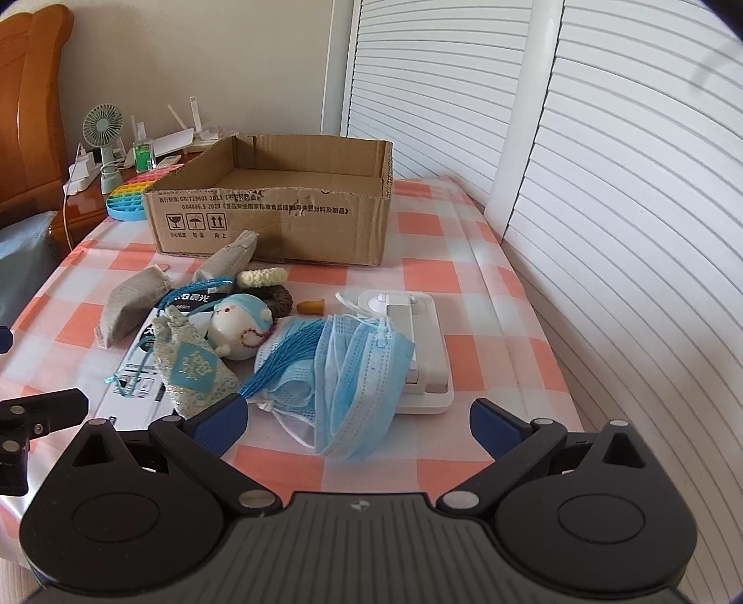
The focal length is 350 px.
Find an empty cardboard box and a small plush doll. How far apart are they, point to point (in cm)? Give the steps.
Empty cardboard box: pixel (274, 223), depth ≈ 31.2 cm
Small plush doll: pixel (242, 328), depth ≈ 22.3 cm
Offset in the image plane ≈ 9.6 cm
Depth offset = 31.2 - 22.3 = 8.9 cm
Distance = √(offset in the image plane² + depth offset²) = √(9.6² + 8.9²) = 13.1 cm
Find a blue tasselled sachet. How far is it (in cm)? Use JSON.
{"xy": [195, 372], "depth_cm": 19.4}
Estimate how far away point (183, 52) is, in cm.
66.9
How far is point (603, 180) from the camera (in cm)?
28.5
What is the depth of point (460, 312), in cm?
30.6
